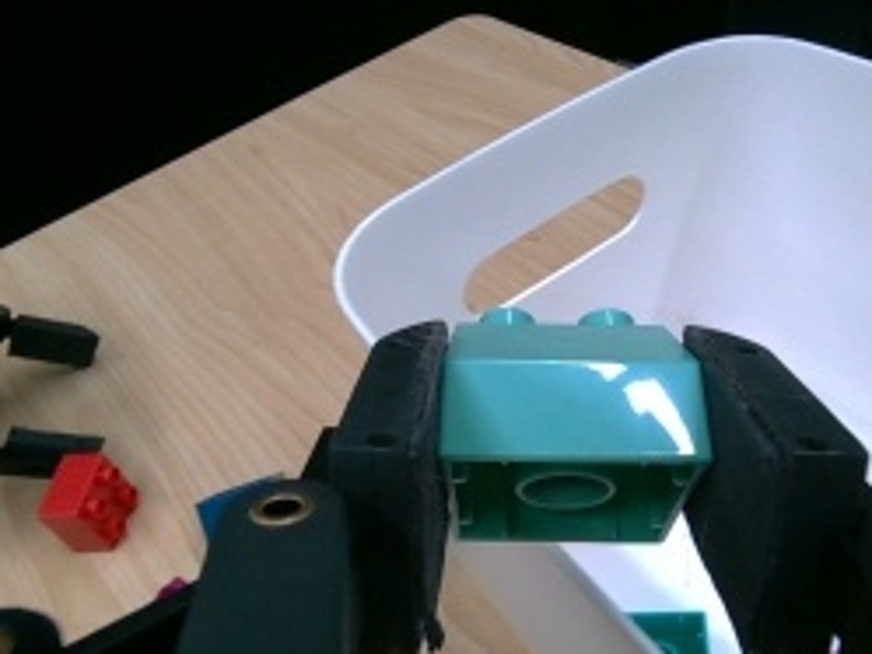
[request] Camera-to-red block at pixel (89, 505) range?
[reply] The red block at pixel (89, 505) sits about 317 mm away.
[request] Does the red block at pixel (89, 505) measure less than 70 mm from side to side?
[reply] Yes.
